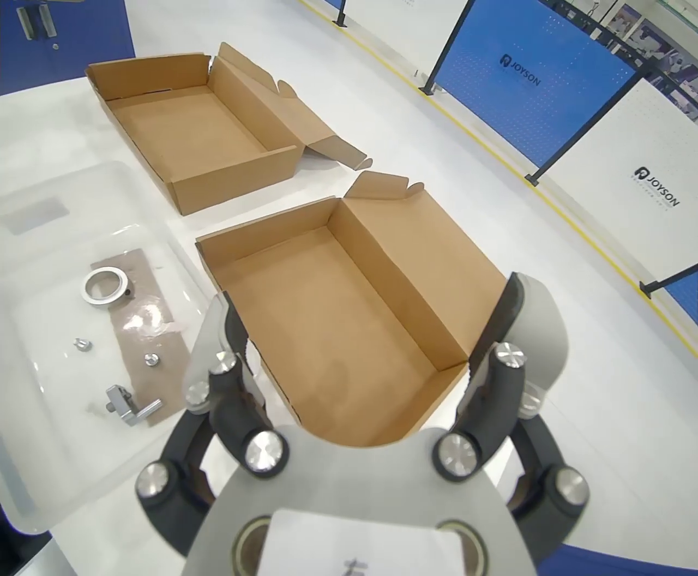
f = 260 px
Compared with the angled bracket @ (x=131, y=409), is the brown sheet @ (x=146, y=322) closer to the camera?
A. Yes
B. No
B.

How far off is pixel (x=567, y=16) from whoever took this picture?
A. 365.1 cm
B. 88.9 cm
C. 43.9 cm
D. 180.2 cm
D.

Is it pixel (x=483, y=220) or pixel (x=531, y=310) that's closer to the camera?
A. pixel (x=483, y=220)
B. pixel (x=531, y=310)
B.

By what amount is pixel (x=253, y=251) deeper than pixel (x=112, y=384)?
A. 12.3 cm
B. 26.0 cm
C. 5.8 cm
A.

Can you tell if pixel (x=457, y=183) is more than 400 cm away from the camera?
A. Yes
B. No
B.

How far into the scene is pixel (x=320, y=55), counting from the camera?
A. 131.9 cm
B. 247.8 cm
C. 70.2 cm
B.

